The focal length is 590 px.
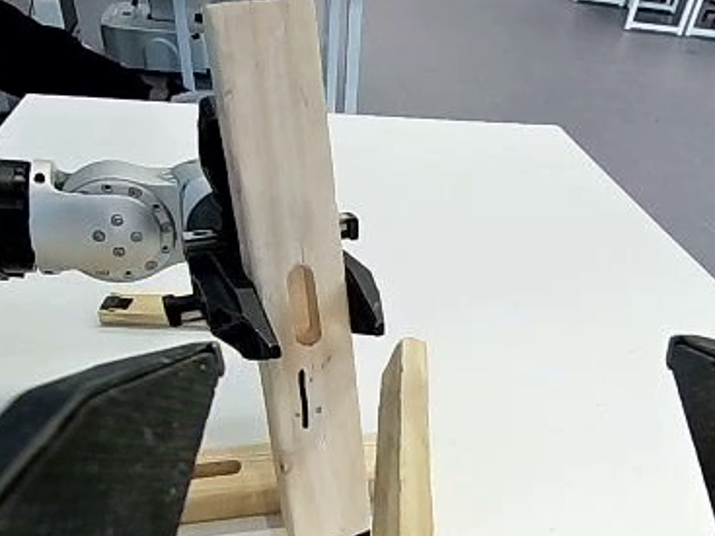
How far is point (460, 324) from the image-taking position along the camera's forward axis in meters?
0.449

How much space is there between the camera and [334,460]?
26.1 centimetres

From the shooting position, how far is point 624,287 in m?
0.491

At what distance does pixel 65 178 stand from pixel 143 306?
13.5cm

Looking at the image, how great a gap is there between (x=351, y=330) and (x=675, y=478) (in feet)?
0.734

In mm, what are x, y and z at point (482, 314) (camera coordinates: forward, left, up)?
(459, -99, -37)

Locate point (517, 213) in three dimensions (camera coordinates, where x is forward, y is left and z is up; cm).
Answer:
(59.6, -16.4, 5.6)

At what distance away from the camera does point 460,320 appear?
1.489 feet

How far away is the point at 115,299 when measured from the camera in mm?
445

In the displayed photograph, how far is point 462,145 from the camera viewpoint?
73.1 cm

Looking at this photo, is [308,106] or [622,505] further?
[622,505]

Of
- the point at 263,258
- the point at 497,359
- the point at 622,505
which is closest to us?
the point at 263,258

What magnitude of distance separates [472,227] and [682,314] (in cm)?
20.8

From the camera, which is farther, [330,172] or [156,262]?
[156,262]

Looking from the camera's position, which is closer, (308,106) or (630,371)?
(308,106)

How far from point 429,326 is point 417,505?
30.6cm

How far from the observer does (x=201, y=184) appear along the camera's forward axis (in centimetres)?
30.2

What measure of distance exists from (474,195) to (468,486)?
0.368m

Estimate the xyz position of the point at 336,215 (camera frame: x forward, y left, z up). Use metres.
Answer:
(0.247, 0.008, 0.021)

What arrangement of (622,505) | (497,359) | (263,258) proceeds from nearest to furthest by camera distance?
(263,258) < (622,505) < (497,359)

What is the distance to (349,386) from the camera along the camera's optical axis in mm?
261

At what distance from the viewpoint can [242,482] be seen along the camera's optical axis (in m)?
0.301
